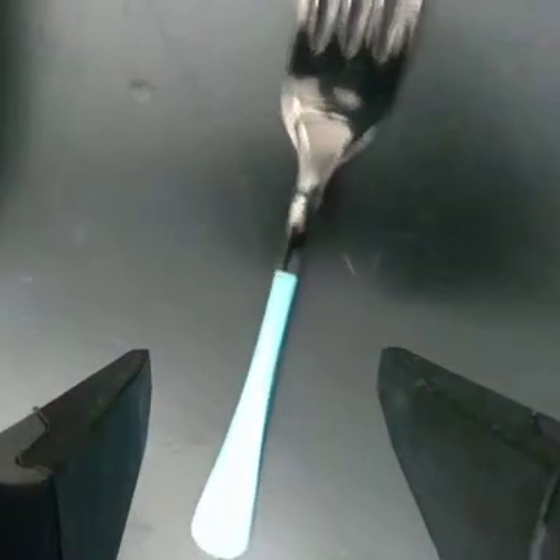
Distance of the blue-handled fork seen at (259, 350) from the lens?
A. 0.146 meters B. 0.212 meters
A. 0.146 meters

